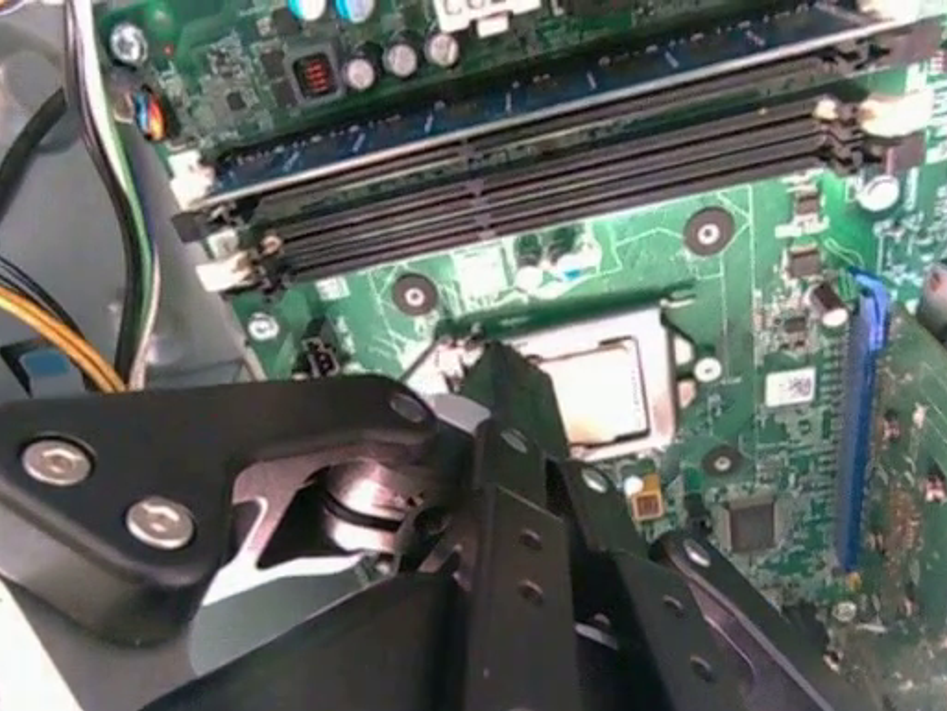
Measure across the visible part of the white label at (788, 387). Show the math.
True size ≈ 1.3 cm
Edge pixels: (765, 391), (814, 384)
Apparent size = √((814 - 765)² + (391 - 384)²) = 49 px
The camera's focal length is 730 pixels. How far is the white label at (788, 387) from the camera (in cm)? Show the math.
Distance = focal length × true size / apparent size = 730 × 1.3 / 49 = 19.4 cm
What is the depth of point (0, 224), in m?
0.199
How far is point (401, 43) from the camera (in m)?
0.147
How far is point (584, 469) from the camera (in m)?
0.133
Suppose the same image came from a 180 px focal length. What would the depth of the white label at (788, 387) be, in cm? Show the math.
Distance = focal length × true size / apparent size = 180 × 1.3 / 49 = 4.8 cm
